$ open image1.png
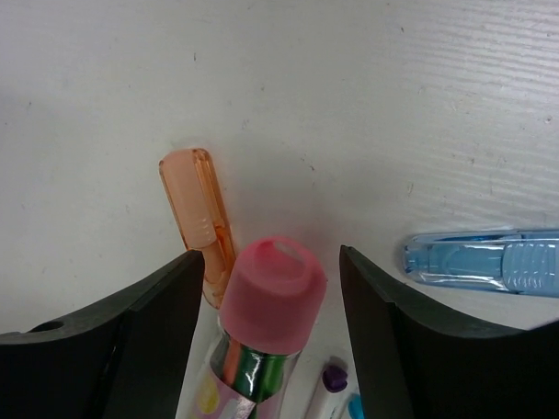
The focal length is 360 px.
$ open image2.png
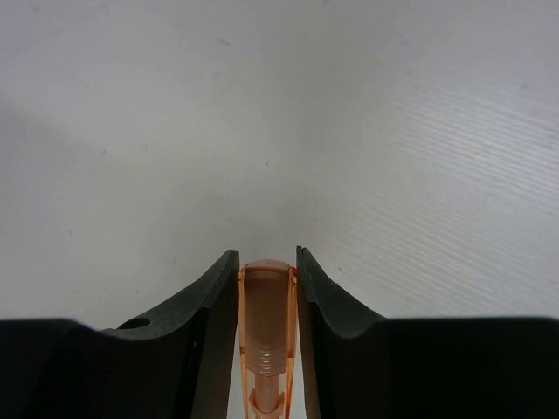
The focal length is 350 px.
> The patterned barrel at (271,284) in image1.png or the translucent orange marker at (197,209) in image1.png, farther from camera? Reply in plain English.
Probably the translucent orange marker.
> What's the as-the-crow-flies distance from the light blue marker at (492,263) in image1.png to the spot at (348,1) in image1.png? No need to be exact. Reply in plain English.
Close to 5 in.
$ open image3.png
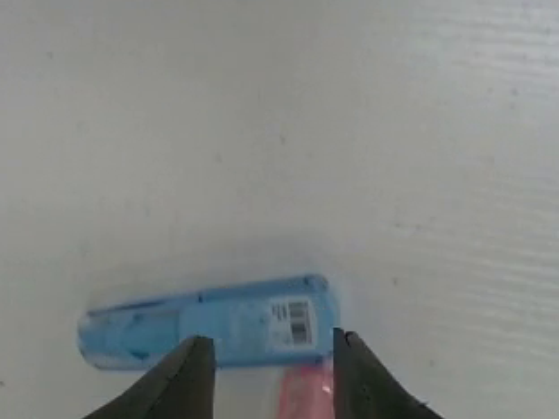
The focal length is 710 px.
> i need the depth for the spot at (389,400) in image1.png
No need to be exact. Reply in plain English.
3 in.
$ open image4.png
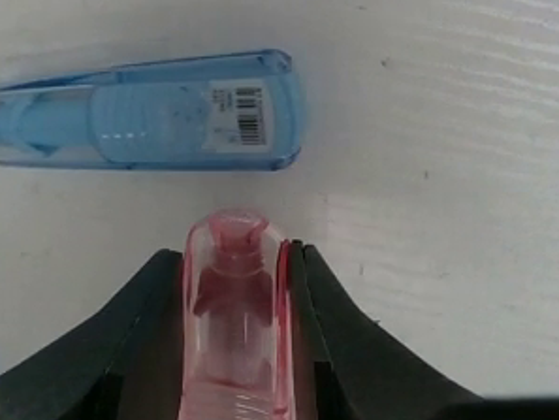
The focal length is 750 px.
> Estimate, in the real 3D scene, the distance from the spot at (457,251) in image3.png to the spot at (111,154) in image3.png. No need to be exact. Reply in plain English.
5 in or so.
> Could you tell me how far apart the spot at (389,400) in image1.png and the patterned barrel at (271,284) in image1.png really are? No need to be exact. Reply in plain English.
approx 3 in
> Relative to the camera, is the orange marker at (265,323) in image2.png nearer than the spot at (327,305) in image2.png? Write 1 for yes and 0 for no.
0
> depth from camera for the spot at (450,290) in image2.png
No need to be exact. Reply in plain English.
It's roughly 8 in from the lens.
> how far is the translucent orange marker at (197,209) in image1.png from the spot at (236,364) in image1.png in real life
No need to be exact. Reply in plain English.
That's roughly 3 in.
